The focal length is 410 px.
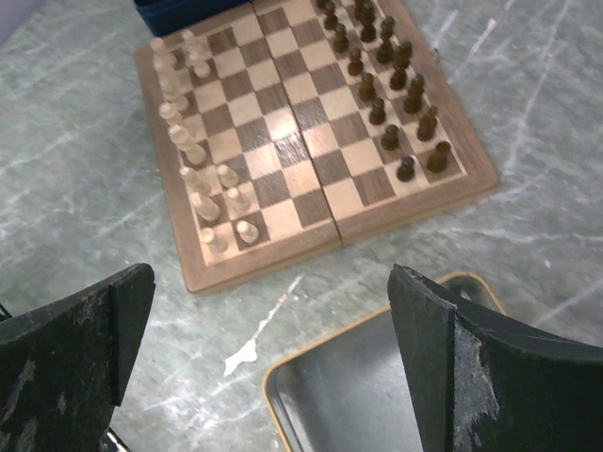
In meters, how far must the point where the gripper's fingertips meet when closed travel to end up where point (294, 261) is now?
0.219

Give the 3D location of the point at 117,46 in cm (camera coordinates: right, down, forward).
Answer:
(-22.6, -21.9, 48.7)

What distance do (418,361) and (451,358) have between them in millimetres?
25

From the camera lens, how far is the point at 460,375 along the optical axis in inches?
3.52

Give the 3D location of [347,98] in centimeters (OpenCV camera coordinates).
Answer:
(4.3, -12.2, 39.3)

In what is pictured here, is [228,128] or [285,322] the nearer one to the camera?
[285,322]

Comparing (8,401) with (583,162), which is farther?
(583,162)

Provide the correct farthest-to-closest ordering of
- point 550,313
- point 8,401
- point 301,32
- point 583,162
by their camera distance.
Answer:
point 301,32 → point 583,162 → point 550,313 → point 8,401

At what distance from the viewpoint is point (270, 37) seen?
16.76 inches

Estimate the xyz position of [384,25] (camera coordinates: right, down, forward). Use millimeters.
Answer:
(73, -176, 360)

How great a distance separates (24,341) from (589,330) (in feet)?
1.264

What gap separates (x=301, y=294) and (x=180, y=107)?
0.730 feet

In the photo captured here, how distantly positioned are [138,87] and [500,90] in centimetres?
38.9

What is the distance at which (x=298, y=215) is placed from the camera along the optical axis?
0.366 meters

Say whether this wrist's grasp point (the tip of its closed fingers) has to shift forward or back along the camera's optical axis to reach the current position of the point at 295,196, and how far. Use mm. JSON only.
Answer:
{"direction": "forward", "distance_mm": 222}

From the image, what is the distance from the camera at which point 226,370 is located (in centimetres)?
35.9

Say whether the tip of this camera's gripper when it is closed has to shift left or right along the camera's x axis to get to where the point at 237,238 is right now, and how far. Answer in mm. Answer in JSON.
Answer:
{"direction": "left", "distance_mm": 46}

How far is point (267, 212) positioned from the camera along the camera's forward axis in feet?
1.214

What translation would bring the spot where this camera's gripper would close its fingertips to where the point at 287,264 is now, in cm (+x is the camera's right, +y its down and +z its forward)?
(-0.1, 1.6, 21.9)

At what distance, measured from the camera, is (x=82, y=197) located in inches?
16.99

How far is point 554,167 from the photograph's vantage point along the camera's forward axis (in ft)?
1.225

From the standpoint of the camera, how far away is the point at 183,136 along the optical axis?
353mm

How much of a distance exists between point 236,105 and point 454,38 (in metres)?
0.236

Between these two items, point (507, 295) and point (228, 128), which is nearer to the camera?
point (507, 295)

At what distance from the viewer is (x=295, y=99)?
0.400m

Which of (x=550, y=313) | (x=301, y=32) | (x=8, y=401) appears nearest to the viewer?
(x=8, y=401)

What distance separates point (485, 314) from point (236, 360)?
30.0cm
